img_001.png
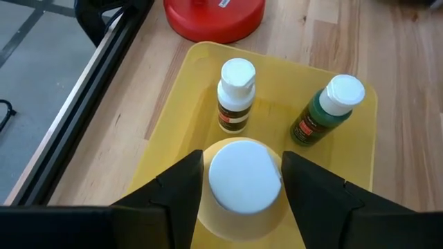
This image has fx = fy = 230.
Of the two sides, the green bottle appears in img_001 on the right.
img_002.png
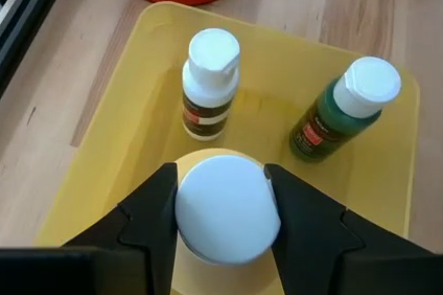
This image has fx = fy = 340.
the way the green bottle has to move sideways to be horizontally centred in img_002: left.
